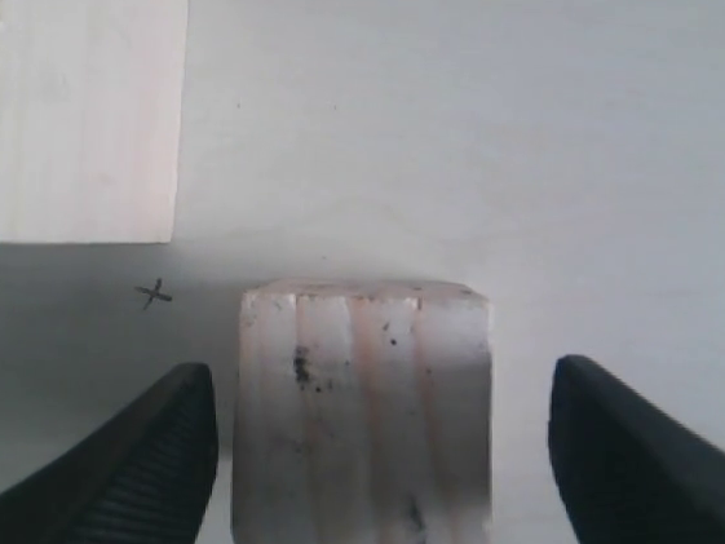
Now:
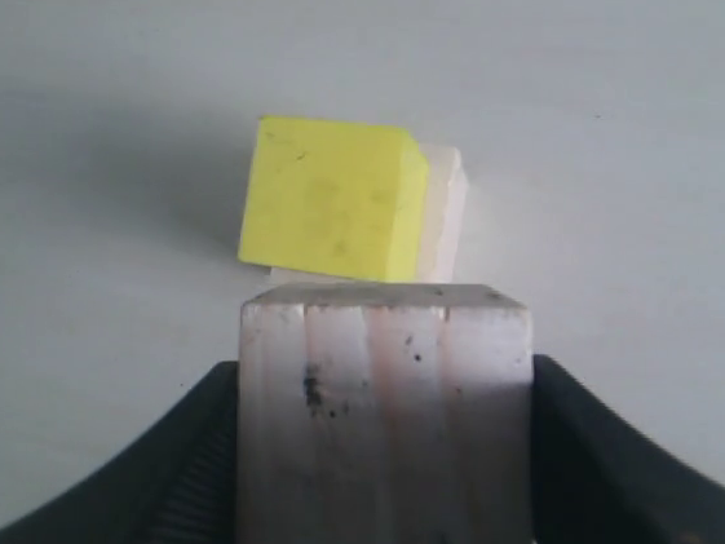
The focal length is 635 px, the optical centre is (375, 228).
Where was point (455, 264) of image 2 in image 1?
[181, 128]
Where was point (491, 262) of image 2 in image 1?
[255, 116]
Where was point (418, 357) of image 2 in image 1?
moved
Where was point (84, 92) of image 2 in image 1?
out of view
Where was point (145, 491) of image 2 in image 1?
on the gripper
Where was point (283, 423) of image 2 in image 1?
moved
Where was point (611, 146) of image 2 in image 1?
out of view
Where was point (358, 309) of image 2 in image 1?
moved
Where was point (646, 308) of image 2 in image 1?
[565, 165]
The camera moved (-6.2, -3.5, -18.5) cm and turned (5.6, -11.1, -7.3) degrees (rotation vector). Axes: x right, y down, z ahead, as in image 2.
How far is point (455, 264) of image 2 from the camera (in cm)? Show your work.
In image 1: (181, 128)
Lens distortion: small
Without the rotation = (181, 128) rotated by (-5.6, 11.1, 7.3) degrees = (320, 178)
Shift in x = 320 − 455 = -135 px
Pixels from centre = 320 − 375 = -55 px
Depth = (focal length × move right − pixels from centre × move ahead) / shift = (635 × (-6.2) − (-55) × (-18.5)) / (-135) = (-3937 − 1017.5) / (-135) = -4954.5 / (-135) = 36.7 cm
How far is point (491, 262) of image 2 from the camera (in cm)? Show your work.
In image 1: (255, 116)
Lens distortion: small
Without the rotation = (255, 116) rotated by (-5.6, 11.1, 7.3) degrees = (391, 174)
Shift in x = 391 − 491 = -100 px
Pixels from centre = 391 − 375 = 16 px
Depth = (focal length × move right − pixels from centre × move ahead) / shift = (635 × (-6.2) − 16 × (-18.5)) / (-100) = (-3937 − (-296)) / (-100) = -3641 / (-100) = 36.4 cm
